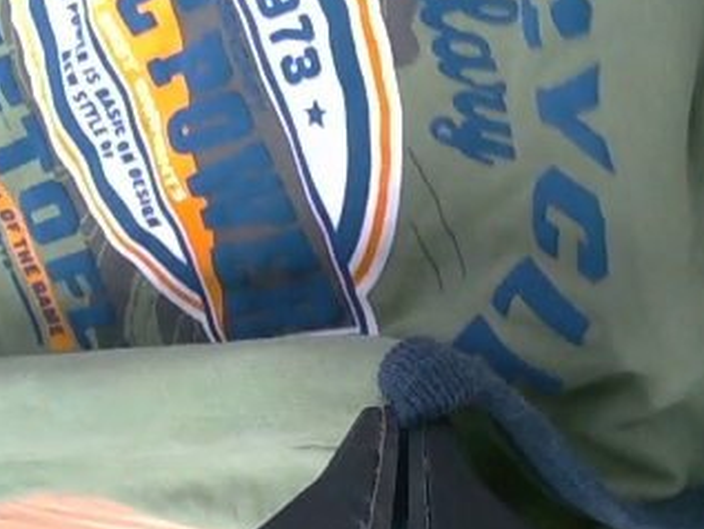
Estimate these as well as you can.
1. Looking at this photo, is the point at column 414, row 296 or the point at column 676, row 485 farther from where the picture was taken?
point at column 414, row 296
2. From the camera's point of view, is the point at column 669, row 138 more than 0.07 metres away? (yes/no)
yes
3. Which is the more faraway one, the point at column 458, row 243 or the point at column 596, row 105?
point at column 458, row 243
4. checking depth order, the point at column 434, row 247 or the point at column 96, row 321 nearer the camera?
point at column 434, row 247
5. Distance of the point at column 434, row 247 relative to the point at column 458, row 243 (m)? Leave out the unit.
0.008
